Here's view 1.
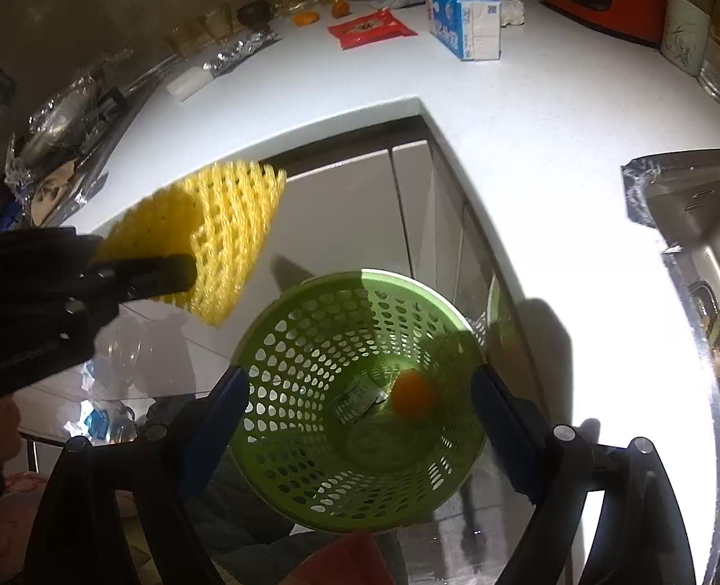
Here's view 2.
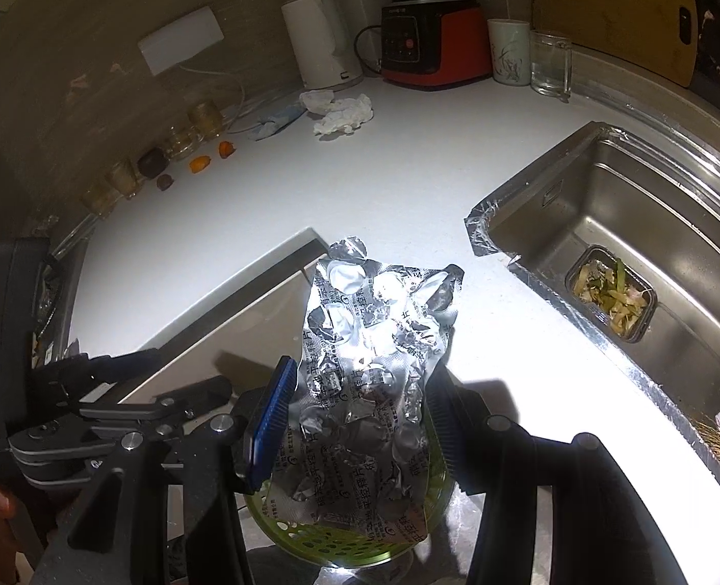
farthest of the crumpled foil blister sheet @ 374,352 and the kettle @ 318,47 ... kettle
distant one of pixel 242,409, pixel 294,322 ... pixel 294,322
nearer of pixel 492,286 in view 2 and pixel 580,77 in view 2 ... pixel 492,286 in view 2
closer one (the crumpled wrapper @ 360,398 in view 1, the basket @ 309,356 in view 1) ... basket
